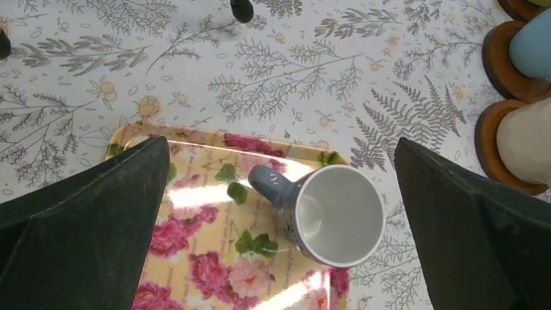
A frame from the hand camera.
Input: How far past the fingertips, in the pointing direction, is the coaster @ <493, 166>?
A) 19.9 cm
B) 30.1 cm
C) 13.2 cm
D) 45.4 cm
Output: C) 13.2 cm
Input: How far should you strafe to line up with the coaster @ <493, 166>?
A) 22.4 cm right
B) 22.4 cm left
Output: A) 22.4 cm right
